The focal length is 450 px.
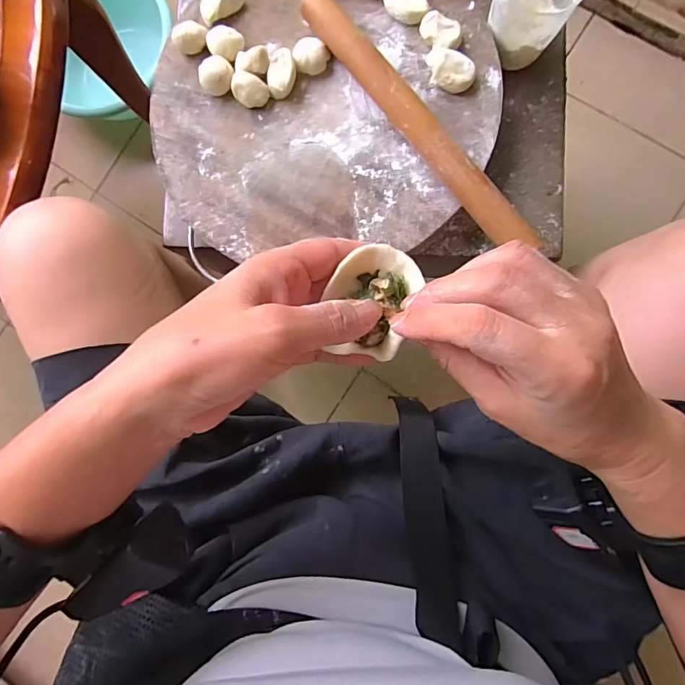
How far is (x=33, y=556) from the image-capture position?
0.19 m

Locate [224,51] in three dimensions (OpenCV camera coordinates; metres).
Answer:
(-0.094, -0.232, 0.340)

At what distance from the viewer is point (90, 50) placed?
54.5 centimetres

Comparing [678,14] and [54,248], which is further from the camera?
[678,14]

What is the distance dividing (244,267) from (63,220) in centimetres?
20.6

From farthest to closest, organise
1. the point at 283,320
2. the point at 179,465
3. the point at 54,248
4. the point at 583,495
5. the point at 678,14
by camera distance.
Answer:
the point at 678,14, the point at 179,465, the point at 54,248, the point at 583,495, the point at 283,320

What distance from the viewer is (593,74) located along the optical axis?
2.496 feet

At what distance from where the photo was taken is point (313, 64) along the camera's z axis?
1.117ft

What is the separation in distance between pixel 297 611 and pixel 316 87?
0.39m

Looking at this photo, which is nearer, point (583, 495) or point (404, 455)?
point (583, 495)

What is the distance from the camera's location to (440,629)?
291 millimetres

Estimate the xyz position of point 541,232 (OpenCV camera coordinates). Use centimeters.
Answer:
(16.9, -9.5, 37.7)

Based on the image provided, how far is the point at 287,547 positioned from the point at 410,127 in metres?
0.33

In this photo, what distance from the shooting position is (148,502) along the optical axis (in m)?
0.33

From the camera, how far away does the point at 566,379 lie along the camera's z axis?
0.18 meters

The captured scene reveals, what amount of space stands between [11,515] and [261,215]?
0.25m

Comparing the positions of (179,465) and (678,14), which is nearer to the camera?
(179,465)

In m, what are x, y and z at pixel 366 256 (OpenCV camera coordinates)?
(0.012, -0.046, 0.233)

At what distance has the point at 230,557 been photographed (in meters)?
0.36

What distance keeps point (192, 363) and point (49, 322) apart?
213 millimetres

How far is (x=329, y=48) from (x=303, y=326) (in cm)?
27.3

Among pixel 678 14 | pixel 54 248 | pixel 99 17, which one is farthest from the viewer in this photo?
pixel 678 14

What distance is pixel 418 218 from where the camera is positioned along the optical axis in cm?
34.6
